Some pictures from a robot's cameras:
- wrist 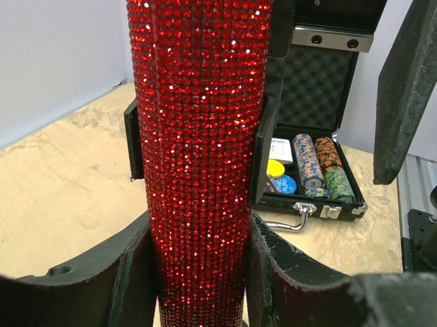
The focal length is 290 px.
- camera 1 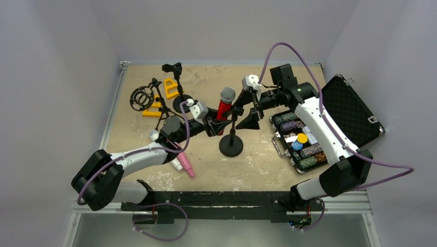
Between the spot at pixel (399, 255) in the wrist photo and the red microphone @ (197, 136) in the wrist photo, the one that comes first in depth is the red microphone @ (197, 136) in the wrist photo.
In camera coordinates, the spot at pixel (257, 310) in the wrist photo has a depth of 9.2 cm.
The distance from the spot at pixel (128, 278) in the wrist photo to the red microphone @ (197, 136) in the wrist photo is 4.7 cm.
